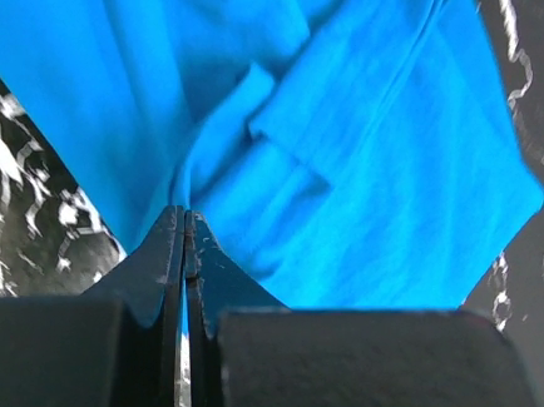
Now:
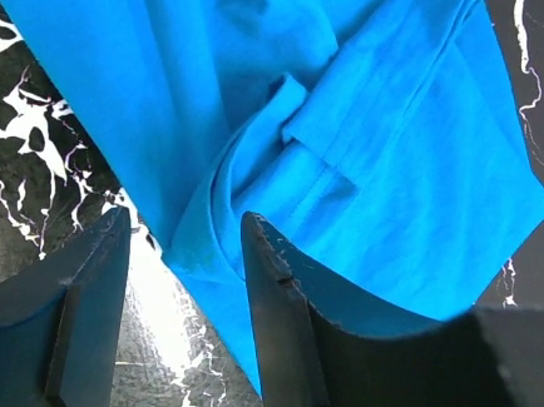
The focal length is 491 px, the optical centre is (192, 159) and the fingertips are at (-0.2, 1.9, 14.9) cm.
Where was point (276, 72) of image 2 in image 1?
[243, 62]
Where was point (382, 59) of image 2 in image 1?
[357, 46]
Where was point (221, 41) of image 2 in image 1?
[184, 31]
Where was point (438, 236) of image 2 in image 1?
[422, 233]
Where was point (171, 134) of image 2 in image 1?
[132, 134]
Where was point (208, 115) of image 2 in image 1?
[169, 111]
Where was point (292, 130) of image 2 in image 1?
[259, 124]
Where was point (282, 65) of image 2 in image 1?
[250, 55]
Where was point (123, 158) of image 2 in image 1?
[80, 158]
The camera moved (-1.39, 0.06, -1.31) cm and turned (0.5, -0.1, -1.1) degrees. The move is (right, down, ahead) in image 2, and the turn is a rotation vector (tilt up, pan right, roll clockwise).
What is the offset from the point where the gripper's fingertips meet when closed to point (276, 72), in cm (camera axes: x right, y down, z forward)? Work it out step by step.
In image 1: (243, 62)
Lens distortion: small
With the camera's turn undone = (243, 62) rotated by (-0.5, 0.1, 1.1) degrees = (246, 67)
Shift in x = 246 - 276 = -30 px
Pixels from centre = 246 - 192 = 54 px
Depth = (focal length × move right - pixels from centre × move ahead) / shift = (491 × (-1.39) - 54 × (-1.31)) / (-30) = (-682.49 - (-70.74)) / (-30) = -611.75 / (-30) = 20.4 cm
Right of the camera = (x - centre x) × depth / focal length = (276 - 192) × 20.4 / 491 = 3.5 cm
Down from the camera = (y - centre y) × depth / focal length = (72 - 159) × 20.4 / 491 = -3.6 cm
Offset = (right, down, depth) - fingertips = (3.5, -3.6, 20.4) - (-0.2, 1.9, 14.9) = (3.7, -5.5, 5.5) cm
Between the fingers? no
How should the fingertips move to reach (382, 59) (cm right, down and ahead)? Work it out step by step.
In image 1: (357, 46)
Lens distortion: small
With the camera's turn undone = (357, 46) rotated by (-0.5, 0.1, 1.1) degrees = (360, 54)
Shift in x = 360 - 382 = -22 px
Pixels from centre = 360 - 192 = 168 px
Depth = (focal length × move right - pixels from centre × move ahead) / shift = (491 × (-1.39) - 168 × (-1.31)) / (-22) = (-682.49 - (-220.08)) / (-22) = -462.41 / (-22) = 21.0 cm
Right of the camera = (x - centre x) × depth / focal length = (382 - 192) × 21.0 / 491 = 8.1 cm
Down from the camera = (y - centre y) × depth / focal length = (59 - 159) × 21.0 / 491 = -4.3 cm
Offset = (right, down, depth) - fingertips = (8.1, -4.3, 21.0) - (-0.2, 1.9, 14.9) = (8.3, -6.2, 6.1) cm
Between the fingers? no
